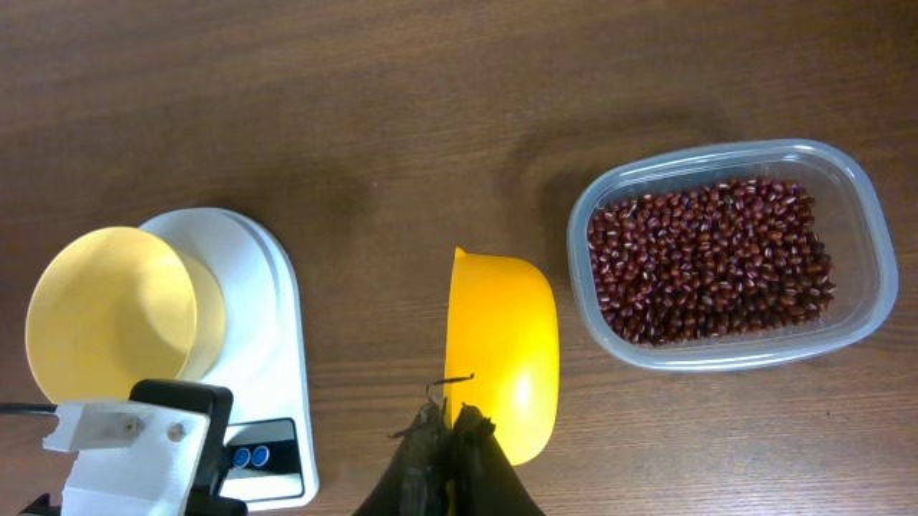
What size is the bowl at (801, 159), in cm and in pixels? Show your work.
Physical size ≈ 16.4 cm
Opposite edges: (573, 279), (888, 234)
Apparent size = √((888 − 573)² + (279 − 234)²) = 318 px
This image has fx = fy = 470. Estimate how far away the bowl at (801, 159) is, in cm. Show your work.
Distance = focal length × physical size / apparent size = 470 × 16.4 / 318 = 24.2 cm
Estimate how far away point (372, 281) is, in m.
0.354
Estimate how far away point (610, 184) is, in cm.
26.7
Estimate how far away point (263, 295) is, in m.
0.323
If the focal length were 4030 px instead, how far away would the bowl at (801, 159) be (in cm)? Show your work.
Distance = focal length × physical size / apparent size = 4030 × 16.4 / 318 = 207.8 cm
